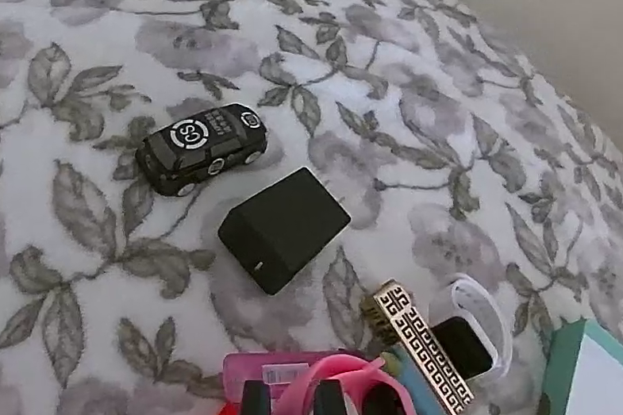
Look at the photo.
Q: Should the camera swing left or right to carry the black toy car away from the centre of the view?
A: right
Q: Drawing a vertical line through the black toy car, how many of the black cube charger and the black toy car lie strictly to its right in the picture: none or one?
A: one
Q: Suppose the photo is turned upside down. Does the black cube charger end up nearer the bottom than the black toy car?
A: no
